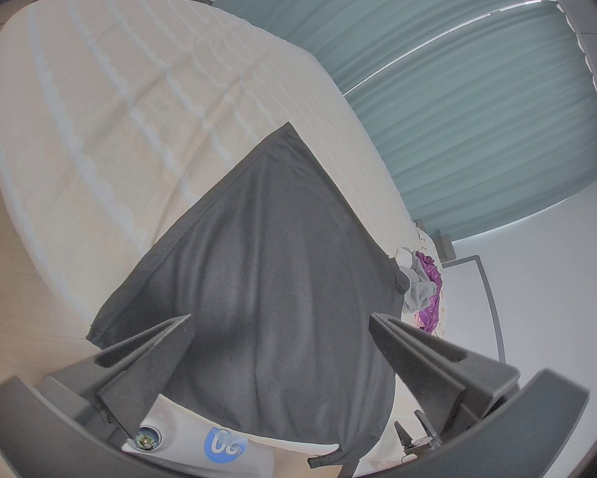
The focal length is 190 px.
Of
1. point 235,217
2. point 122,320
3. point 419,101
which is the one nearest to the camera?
point 122,320

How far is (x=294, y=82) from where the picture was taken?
469 mm

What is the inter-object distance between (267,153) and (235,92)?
5.10 inches

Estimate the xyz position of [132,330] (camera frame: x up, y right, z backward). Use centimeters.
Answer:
(-7.1, -12.1, -10.4)

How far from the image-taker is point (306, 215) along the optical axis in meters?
0.306

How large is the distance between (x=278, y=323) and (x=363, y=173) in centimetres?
62.1

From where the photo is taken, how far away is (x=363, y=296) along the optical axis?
38.6 cm

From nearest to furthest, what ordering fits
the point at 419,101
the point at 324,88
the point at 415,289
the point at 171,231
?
the point at 171,231 < the point at 415,289 < the point at 324,88 < the point at 419,101

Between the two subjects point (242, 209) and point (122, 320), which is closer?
point (122, 320)

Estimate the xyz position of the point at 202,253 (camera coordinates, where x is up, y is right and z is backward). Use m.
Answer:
(-0.014, -0.089, -0.165)

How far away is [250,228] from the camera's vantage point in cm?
21.7

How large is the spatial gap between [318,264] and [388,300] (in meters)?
0.314

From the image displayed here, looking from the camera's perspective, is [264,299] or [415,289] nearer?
[264,299]

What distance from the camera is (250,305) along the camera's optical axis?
19.0 centimetres

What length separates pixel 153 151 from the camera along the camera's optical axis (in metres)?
0.150

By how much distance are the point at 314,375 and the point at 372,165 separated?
0.858m

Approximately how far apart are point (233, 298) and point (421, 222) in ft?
6.497

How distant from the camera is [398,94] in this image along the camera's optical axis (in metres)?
1.112

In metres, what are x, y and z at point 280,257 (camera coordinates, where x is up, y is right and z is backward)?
(-0.024, -0.022, -0.242)

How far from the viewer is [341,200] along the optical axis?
1.402 ft

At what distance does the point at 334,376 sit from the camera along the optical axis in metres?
0.258

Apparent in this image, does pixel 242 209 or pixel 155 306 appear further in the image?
pixel 242 209

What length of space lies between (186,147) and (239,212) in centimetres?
9.8
